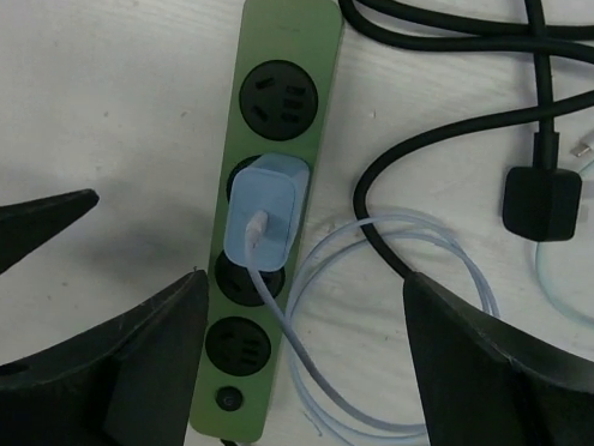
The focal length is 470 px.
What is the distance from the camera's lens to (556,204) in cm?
21.3

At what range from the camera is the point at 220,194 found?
9.46 inches

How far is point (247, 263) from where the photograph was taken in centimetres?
18.2

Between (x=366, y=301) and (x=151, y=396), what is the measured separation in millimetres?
192

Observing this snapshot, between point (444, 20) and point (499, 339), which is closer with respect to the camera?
point (499, 339)

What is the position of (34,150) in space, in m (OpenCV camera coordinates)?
(-0.151, -0.042, 0.273)

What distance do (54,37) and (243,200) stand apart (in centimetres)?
15.3

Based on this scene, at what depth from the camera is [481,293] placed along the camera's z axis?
0.265m

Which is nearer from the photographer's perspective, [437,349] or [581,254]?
[437,349]

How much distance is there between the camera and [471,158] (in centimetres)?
24.5

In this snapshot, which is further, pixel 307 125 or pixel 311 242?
pixel 311 242

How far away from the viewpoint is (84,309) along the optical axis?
301 mm

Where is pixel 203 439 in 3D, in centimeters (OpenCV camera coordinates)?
(-6.4, 14.7, 32.0)

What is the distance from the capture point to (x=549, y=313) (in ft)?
0.869

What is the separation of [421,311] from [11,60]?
258 millimetres

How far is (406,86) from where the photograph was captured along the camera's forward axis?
23.9cm

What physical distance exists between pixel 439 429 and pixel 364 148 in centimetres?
16.8
